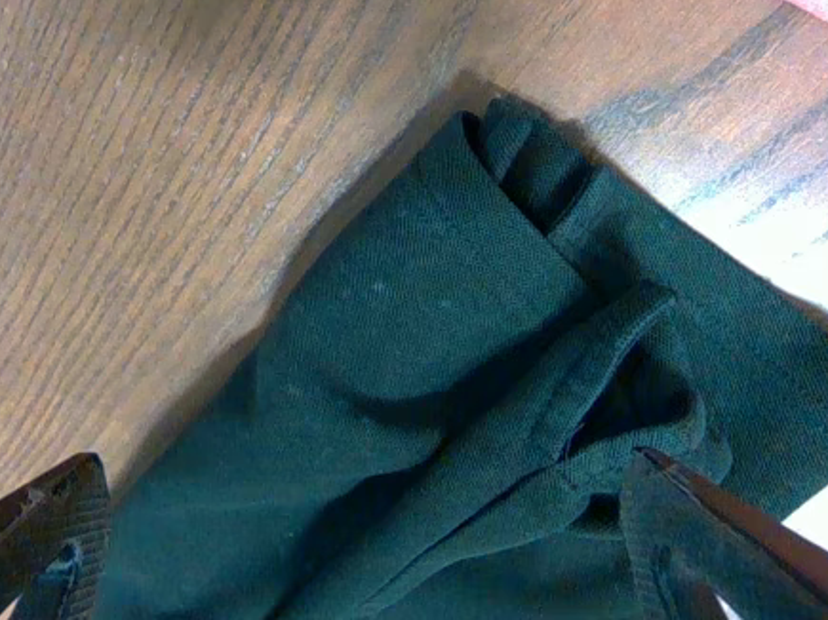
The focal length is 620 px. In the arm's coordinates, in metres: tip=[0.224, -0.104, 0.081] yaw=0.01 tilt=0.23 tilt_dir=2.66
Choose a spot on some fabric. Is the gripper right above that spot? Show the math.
Fabric: pixel (520, 333)
Going straight down, the gripper lands at: (416, 327)
Gap right in the image ≈ 0.026 m
Gap up in the image ≈ 0.000 m
Image right, in the arm's axes = (cos(yaw), sin(yaw)) = (cos(0.01), sin(0.01)) = (1.000, 0.010)
Image up, in the arm's axes = (-sin(yaw), cos(yaw)) = (-0.010, 1.000)
Move = gap right × image right + gap up × image up = 0.026 × (1.000, 0.010) + 0.000 × (-0.010, 1.000) = (0.026, 0.000) m
Target = tip + move = (0.224, -0.104) + (0.026, 0.000) = (0.250, -0.104) m
Length of the move = √(0.026² + 0.000²) = 0.026 m
Lined up (within 0.02 m)? 0.026 ≥ 0.02, so no
